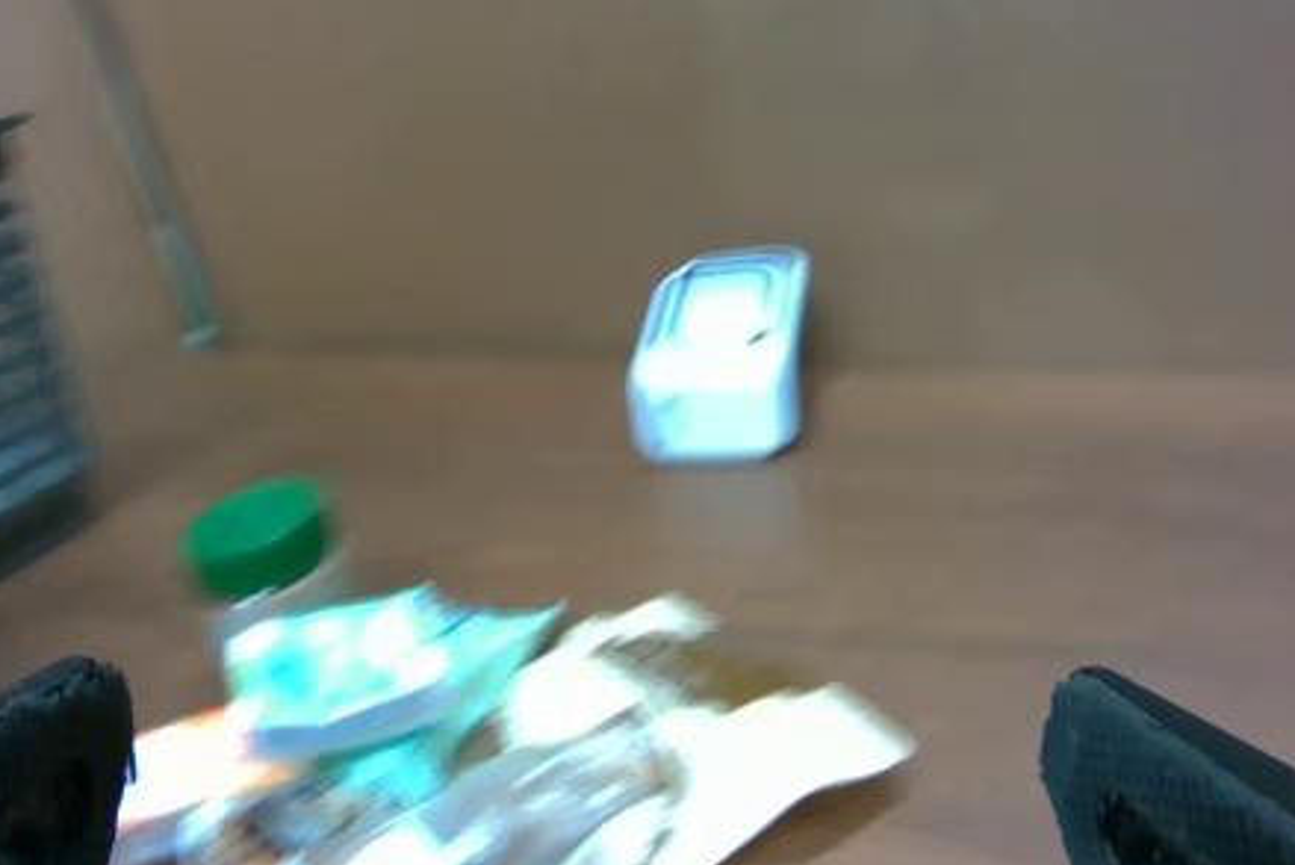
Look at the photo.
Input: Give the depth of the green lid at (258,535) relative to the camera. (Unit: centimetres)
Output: 41.9 cm.
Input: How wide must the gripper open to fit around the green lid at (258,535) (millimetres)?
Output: 60 mm.
